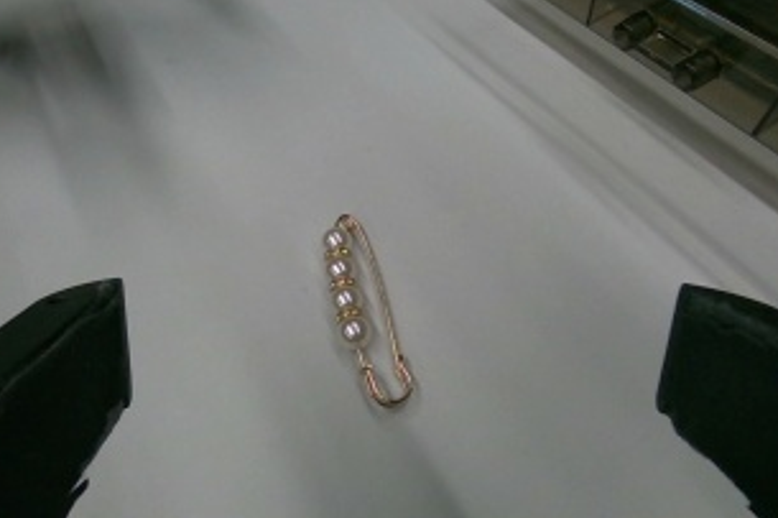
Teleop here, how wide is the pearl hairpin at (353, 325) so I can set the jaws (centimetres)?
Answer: 1.9 cm
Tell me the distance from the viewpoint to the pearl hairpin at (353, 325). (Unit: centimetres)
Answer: 19.2 cm
